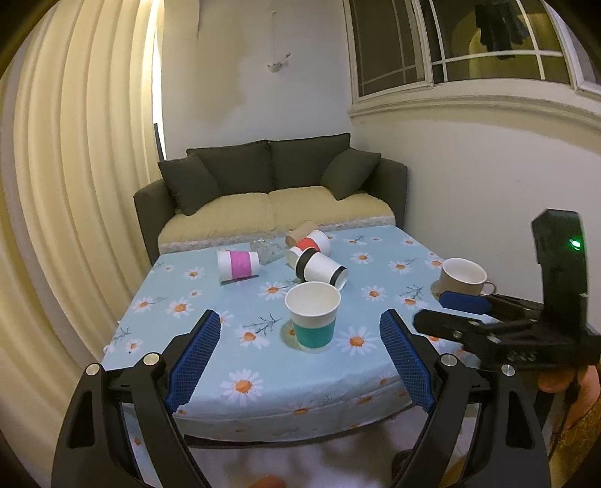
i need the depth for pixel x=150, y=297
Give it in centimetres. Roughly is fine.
45
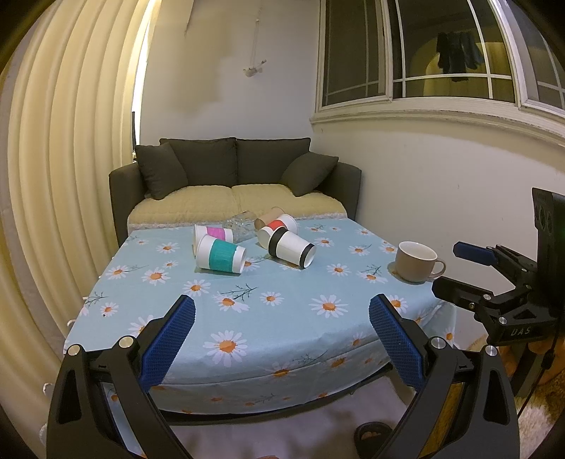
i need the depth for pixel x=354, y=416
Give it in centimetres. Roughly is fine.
46
